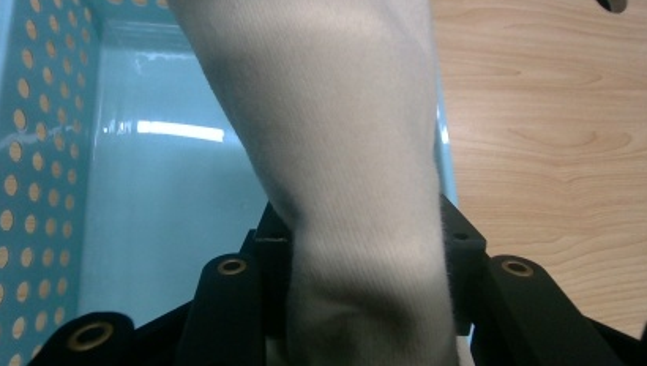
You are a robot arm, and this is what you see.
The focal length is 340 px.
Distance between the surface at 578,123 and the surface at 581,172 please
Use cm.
Approx. 4.9 centimeters
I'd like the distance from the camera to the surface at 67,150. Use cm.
Approx. 19.0 centimeters
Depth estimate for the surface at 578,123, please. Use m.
Approx. 0.324 meters
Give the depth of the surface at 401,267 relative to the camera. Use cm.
Approx. 6.4 centimeters
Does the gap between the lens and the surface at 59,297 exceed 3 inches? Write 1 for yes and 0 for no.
1
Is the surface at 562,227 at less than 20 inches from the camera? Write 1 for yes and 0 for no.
1
